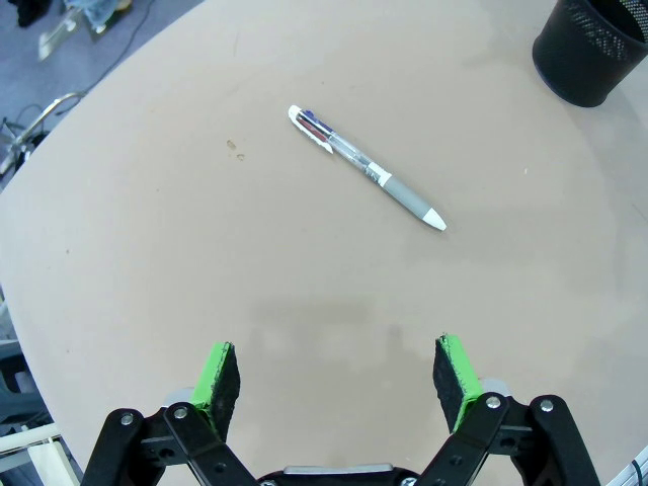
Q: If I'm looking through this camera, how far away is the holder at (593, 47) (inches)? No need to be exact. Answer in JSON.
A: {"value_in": 7}
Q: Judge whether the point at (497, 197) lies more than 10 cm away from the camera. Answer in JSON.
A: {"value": true}
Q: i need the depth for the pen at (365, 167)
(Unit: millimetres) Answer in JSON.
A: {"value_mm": 245}
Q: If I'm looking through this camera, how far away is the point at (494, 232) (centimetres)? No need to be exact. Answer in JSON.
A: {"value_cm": 23}
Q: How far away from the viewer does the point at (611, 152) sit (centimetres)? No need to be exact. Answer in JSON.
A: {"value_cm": 23}
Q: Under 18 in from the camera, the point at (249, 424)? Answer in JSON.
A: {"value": true}
